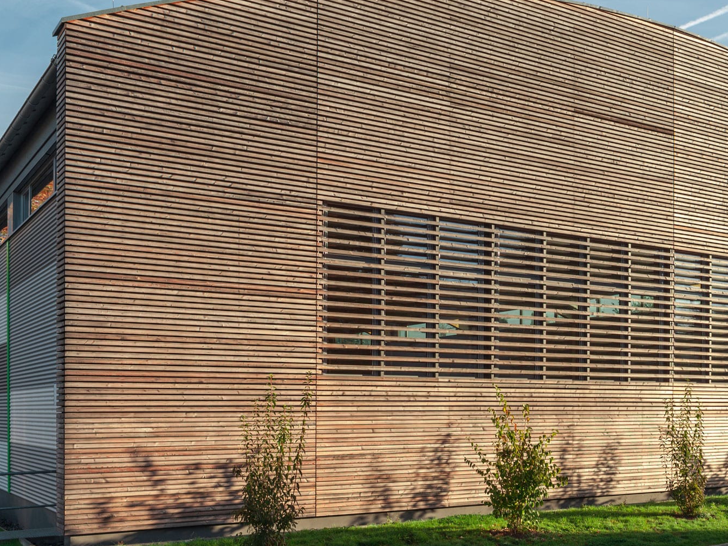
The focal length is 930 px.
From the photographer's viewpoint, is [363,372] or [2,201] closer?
[363,372]

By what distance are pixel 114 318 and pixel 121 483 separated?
7.43ft

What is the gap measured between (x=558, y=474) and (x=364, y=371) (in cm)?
397

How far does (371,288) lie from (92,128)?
4909 millimetres

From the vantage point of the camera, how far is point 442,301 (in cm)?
1586

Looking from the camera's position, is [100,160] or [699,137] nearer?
[100,160]

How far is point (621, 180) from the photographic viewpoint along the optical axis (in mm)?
18327

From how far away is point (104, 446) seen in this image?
13122mm

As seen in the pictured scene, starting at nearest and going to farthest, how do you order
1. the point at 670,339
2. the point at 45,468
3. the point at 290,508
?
the point at 290,508, the point at 45,468, the point at 670,339

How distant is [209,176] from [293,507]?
4963 millimetres

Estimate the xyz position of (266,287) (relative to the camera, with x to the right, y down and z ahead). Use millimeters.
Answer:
(-1459, 212, 14321)

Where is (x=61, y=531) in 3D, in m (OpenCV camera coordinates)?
(-3.99, 3.42, 12.90)

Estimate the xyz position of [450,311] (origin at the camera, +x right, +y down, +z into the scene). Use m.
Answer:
(1.50, 0.67, 15.96)

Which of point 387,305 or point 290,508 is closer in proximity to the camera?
point 290,508

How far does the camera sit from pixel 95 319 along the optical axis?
13.2 m

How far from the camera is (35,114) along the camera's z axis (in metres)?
15.9

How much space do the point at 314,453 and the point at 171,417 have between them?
2291 mm

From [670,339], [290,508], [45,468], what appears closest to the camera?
[290,508]

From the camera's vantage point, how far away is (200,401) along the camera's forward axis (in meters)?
13.7

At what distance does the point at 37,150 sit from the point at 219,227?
4.41m

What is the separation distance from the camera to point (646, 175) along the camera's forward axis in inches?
736

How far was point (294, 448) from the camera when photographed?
14222 millimetres

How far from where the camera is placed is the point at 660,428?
724 inches
